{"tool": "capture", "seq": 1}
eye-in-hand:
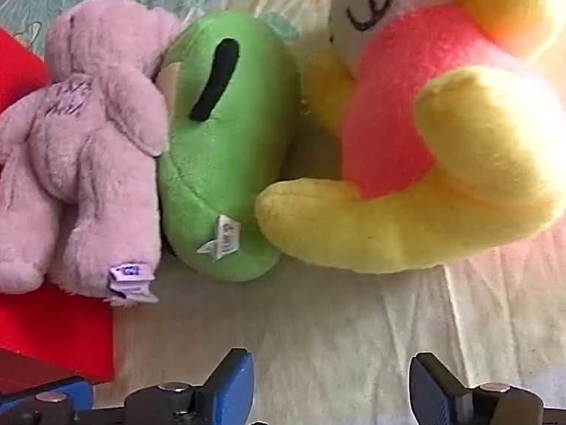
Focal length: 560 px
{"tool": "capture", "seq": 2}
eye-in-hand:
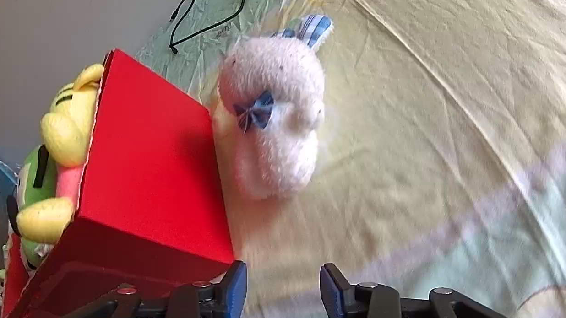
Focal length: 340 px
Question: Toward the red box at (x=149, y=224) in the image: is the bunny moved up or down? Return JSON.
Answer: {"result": "down"}

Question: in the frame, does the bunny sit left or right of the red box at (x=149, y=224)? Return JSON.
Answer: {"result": "right"}

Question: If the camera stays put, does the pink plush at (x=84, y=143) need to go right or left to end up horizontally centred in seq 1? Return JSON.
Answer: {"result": "right"}

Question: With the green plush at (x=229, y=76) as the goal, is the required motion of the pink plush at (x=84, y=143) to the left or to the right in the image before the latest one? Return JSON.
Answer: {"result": "right"}

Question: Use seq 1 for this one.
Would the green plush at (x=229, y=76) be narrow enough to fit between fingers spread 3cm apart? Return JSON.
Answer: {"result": false}

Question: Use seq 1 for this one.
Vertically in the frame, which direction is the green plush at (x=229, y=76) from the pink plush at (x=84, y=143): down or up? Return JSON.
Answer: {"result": "up"}

